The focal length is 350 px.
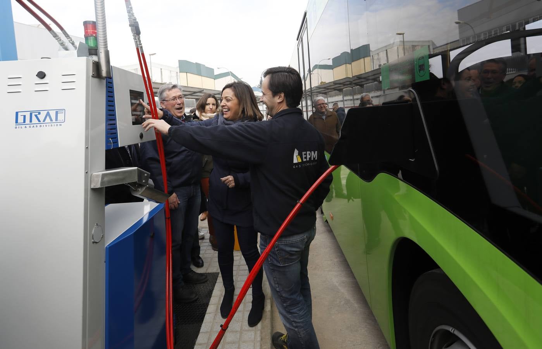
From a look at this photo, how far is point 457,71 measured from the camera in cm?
124

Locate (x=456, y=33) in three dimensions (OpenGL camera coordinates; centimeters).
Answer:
(66, 51, -125)

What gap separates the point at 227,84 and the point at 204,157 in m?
1.63

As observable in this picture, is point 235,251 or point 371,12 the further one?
point 235,251

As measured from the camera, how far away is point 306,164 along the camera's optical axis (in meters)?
1.92

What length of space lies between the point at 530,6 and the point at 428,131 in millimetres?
532

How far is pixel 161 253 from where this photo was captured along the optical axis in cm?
221

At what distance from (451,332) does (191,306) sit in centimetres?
236

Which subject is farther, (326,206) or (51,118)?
(326,206)

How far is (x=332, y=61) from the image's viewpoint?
3.66 m

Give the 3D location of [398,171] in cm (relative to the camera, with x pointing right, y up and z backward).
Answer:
(64, 1, -176)

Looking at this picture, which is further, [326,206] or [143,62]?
[326,206]

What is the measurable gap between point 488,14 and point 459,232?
2.29 ft

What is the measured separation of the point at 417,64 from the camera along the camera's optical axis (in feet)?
5.12

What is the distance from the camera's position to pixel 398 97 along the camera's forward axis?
5.71ft

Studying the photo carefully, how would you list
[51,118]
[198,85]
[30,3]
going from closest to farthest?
1. [51,118]
2. [30,3]
3. [198,85]

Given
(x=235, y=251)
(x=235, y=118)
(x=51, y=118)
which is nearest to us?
(x=51, y=118)

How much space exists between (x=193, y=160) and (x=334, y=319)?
189cm

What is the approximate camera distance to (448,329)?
1.33 m

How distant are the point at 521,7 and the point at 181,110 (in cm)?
288

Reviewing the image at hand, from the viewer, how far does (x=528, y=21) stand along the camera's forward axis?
3.02 feet

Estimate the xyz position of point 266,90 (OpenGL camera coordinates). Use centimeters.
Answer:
(-3, 47, -193)

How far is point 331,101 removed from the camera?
12.2 ft
